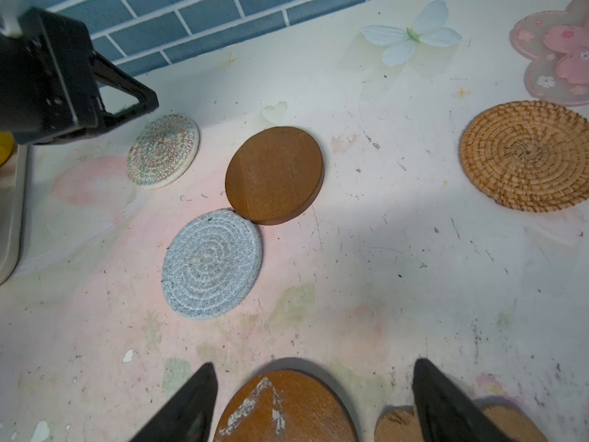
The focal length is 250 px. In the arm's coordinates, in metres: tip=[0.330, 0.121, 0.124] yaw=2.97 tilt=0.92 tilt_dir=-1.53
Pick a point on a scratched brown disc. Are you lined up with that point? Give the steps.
Scratched brown disc: at (285, 409)
Where the gripper would land if lowered straight down: (347, 361)
Offset right in the image ≈ -0.047 m
Offset up in the image ≈ -0.029 m
Image right, in the arm's axes = (cos(yaw), sin(yaw)) = (cos(2.97), sin(2.97)) = (-0.985, 0.171)
Image up, in the arm's axes = (-sin(yaw), cos(yaw)) = (-0.171, -0.985)
Move = offset right × image right + offset up × image up = -0.047 × (-0.985, 0.171) + (-0.029) × (-0.171, -0.985) = (0.051, 0.021) m
New position = tip + move = (0.330, 0.121) + (0.051, 0.021) = (0.381, 0.142) m
Length of the move = √(0.051² + 0.021²) = 0.055 m
Lined up (within 0.02 m)? 0.055 ≥ 0.02, so no
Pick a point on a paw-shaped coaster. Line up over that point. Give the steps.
Paw-shaped coaster: at (397, 424)
Where the gripper would land if lowered straight down: (347, 361)
Offset right in the image ≈ 0.032 m
Offset up in the image ≈ -0.036 m
Image right, in the arm's axes = (cos(yaw), sin(yaw)) = (cos(2.97), sin(2.97)) = (-0.985, 0.171)
Image up, in the arm's axes = (-sin(yaw), cos(yaw)) = (-0.171, -0.985)
Move = offset right × image right + offset up × image up = 0.032 × (-0.985, 0.171) + (-0.036) × (-0.171, -0.985) = (-0.025, 0.041) m
New position = tip + move = (0.330, 0.121) + (-0.025, 0.041) = (0.305, 0.162) m
Length of the move = √((-0.025)² + 0.041²) = 0.048 m
Lined up before moving (within 0.02 m)? 0.048 ≥ 0.02, so no
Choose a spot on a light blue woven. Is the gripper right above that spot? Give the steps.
Light blue woven: at (212, 263)
Where the gripper would land if lowered straight down: (347, 361)
Offset right in the image ≈ -0.128 m
Offset up in the image ≈ 0.081 m
Image right, in the arm's axes = (cos(yaw), sin(yaw)) = (cos(2.97), sin(2.97)) = (-0.985, 0.171)
Image up, in the arm's axes = (-sin(yaw), cos(yaw)) = (-0.171, -0.985)
Move = offset right × image right + offset up × image up = -0.128 × (-0.985, 0.171) + 0.081 × (-0.171, -0.985) = (0.112, -0.102) m
New position = tip + move = (0.330, 0.121) + (0.112, -0.102) = (0.442, 0.019) m
Length of the move = √(0.112² + (-0.102)²) = 0.151 m
Lined up (within 0.02 m)? 0.151 ≥ 0.02, so no
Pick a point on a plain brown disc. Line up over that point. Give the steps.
Plain brown disc: at (274, 174)
Where the gripper would land if lowered straight down: (347, 361)
Offset right in the image ≈ -0.064 m
Offset up in the image ≈ 0.166 m
Image right, in the arm's axes = (cos(yaw), sin(yaw)) = (cos(2.97), sin(2.97)) = (-0.985, 0.171)
Image up, in the arm's axes = (-sin(yaw), cos(yaw)) = (-0.171, -0.985)
Move = offset right × image right + offset up × image up = -0.064 × (-0.985, 0.171) + 0.166 × (-0.171, -0.985) = (0.035, -0.174) m
New position = tip + move = (0.330, 0.121) + (0.035, -0.174) = (0.365, -0.053) m
Length of the move = √(0.035² + (-0.174)²) = 0.177 m
Lined up before moving (within 0.02 m)? 0.177 ≥ 0.02, so no
